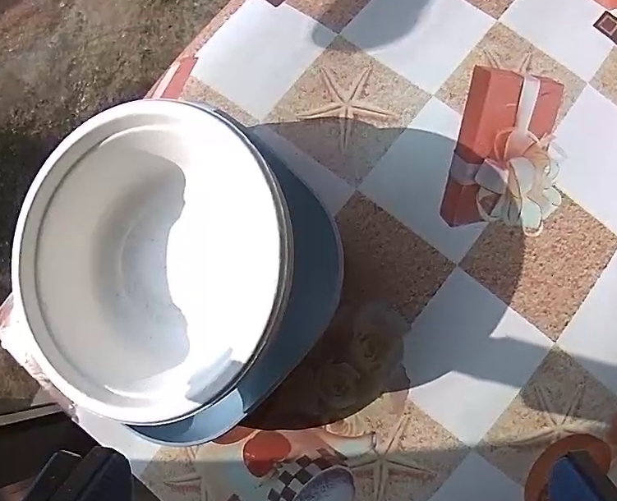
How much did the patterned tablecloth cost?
The photo can't tell what the tablecloth cost.
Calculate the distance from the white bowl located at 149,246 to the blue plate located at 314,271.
about 86mm
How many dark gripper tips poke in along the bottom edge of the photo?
There are two gripper tips.
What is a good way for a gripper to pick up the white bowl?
Pinch its rim gently and lift straight up.
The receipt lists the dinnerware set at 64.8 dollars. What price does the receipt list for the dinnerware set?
64.8 dollars
